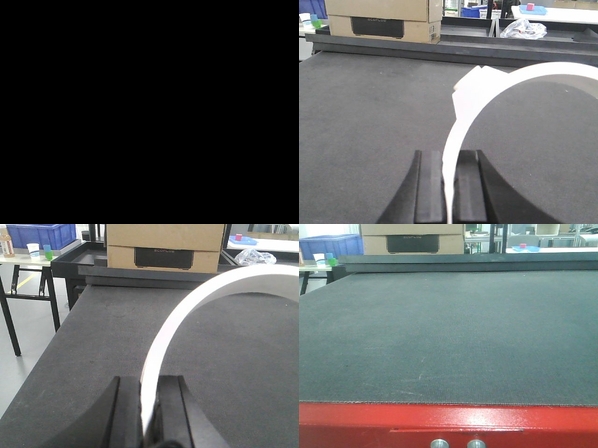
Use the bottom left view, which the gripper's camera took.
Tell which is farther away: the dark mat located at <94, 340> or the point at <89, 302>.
the point at <89, 302>
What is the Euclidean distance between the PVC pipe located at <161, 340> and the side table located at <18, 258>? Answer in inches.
64in
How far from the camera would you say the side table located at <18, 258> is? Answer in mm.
1457mm
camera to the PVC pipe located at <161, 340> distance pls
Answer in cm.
11cm
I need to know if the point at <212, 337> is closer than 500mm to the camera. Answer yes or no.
no
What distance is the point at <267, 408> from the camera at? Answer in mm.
466mm
